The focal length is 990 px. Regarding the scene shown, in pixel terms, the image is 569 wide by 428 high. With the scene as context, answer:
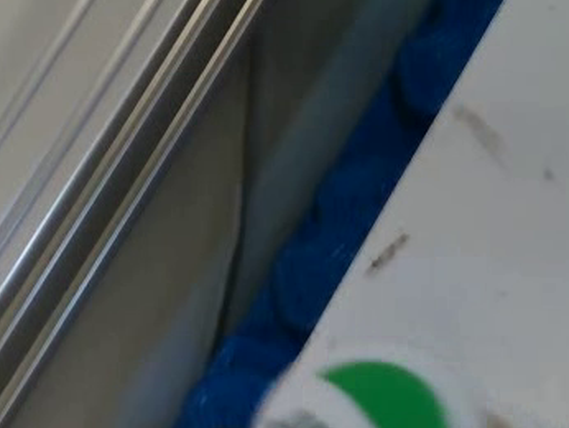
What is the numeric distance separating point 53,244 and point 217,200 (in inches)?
8.53

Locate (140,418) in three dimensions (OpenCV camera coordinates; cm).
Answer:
(-9.9, 14.1, 67.5)

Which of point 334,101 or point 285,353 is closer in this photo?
point 285,353

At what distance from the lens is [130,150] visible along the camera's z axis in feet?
1.50

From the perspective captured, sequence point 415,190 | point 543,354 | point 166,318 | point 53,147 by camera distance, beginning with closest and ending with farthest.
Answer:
point 543,354, point 415,190, point 53,147, point 166,318

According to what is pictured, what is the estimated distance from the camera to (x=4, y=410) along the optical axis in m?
0.45

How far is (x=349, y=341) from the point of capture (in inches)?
13.74

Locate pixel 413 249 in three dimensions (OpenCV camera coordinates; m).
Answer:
(0.046, 0.013, 0.353)

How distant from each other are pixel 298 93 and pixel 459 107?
1.045ft

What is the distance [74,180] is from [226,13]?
11.1 centimetres

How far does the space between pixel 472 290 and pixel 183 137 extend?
0.20 metres

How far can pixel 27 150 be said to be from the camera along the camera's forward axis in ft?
1.46

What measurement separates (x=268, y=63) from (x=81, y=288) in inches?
8.88

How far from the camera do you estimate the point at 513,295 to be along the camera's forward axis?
1.100 feet

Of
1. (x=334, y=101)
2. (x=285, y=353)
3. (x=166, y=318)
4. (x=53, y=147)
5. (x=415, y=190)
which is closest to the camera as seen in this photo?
(x=415, y=190)

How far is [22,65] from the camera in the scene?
460 mm

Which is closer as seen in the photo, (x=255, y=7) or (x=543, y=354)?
(x=543, y=354)

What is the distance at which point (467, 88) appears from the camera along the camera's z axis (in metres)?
0.37

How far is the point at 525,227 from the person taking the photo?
343 millimetres

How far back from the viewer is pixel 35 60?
46.2 centimetres

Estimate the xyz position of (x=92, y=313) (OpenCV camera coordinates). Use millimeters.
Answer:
(-110, 57, 569)

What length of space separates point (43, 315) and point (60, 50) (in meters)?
0.12

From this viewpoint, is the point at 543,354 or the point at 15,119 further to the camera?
the point at 15,119
